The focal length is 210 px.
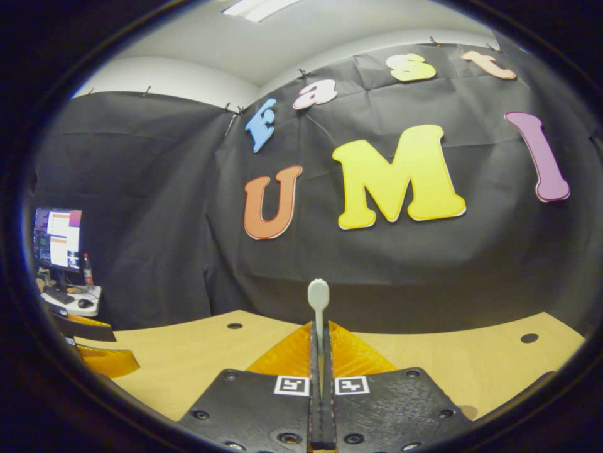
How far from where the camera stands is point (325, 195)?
624mm

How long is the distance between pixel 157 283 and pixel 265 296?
25.09 inches

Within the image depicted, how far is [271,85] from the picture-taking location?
1.57 meters

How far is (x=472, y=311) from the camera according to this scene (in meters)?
0.31

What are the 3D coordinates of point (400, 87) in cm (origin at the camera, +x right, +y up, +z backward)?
(34.3, 59.5, -50.1)

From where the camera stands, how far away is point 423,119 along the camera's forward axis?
0.45 metres

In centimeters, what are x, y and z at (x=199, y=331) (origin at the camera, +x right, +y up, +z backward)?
(-36.2, -39.5, -53.0)

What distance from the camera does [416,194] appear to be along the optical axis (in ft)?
1.46

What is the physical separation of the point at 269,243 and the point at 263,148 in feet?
1.79

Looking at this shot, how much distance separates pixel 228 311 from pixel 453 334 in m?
0.93

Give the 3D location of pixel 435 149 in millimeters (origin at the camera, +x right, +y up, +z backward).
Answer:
(357, 245, -418)

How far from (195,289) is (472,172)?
50.75 inches

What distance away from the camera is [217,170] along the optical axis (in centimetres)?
113.7

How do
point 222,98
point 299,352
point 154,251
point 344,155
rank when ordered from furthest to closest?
point 222,98
point 154,251
point 344,155
point 299,352

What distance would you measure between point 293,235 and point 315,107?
2.088 ft

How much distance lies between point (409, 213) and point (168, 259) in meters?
1.10

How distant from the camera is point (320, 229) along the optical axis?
605mm

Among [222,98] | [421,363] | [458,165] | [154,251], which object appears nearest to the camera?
[421,363]

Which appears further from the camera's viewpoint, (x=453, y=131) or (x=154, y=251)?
(x=154, y=251)

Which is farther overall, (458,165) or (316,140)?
(316,140)

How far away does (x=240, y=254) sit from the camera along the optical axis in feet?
2.75

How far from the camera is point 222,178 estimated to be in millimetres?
1078

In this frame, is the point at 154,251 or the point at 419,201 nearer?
the point at 419,201
